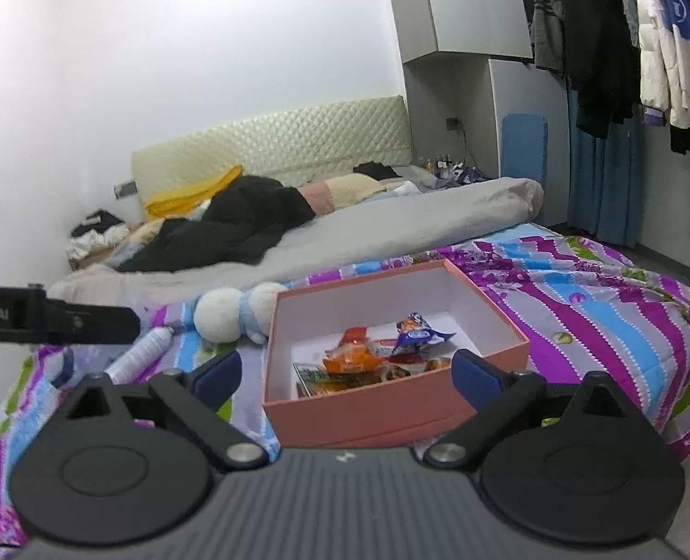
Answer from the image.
Between the point at (x=194, y=139) and the point at (x=333, y=193), the one that lies farther from the camera is the point at (x=194, y=139).
Measured in 3D, the distance from the point at (x=437, y=52) to the point at (x=194, y=139) is 1.50 m.
Looking at the point at (x=179, y=49) and the point at (x=393, y=423), what sits nearer the lens is the point at (x=393, y=423).
Relative to the camera, the point at (x=437, y=52) sits at a depth of 1.57 m.
Taking depth into account, the point at (x=84, y=264) and the point at (x=263, y=42) are 1.72 m apart.
The range from the camera to the point at (x=84, y=264) is 1.57 m.
The camera's distance to the point at (x=263, y=42) comes out to 1.75 m.
The direct distance between the point at (x=179, y=49) and the point at (x=393, y=423) works out to 2.33 m.
